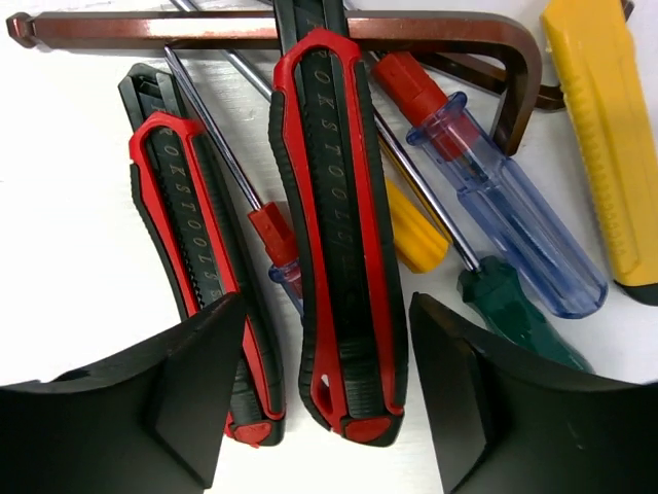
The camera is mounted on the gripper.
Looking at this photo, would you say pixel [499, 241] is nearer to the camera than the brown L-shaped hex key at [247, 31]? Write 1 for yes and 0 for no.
0
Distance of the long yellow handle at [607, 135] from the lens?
The camera is 0.134 m from the long yellow handle at [607, 135].
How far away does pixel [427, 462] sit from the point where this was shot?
0.197 m from the camera.
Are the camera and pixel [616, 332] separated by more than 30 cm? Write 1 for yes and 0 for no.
0
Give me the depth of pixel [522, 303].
Estimated at 0.151 m.
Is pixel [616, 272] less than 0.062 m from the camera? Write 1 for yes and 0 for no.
0
